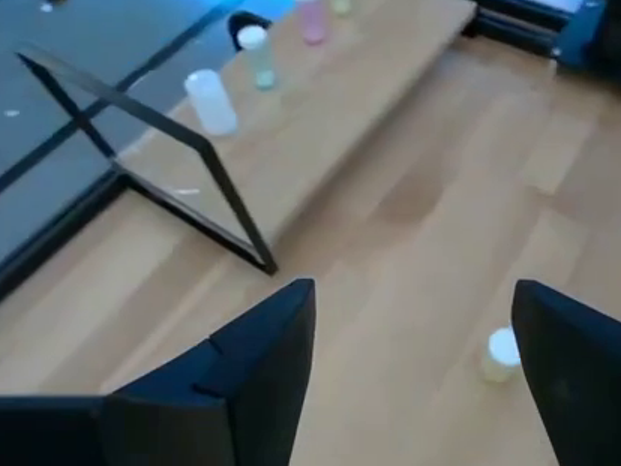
> Relative to the gripper's current aim, how far over and up or down is the tiny white-capped round bottle at (252,35)? In mm, please.
127 mm to the left / 68 mm up
> What is the two-direction offset between the gripper axis and the white bottle at (209,99)? In mm, please.
161 mm to the left / 11 mm up
> Estimate how far from the lens the white bottle at (209,99) is. In mm, please.
451 mm
> Is the gripper going to be short of the tiny white-capped round bottle at (252,35) even after moving 640 mm in the direction it points?
No
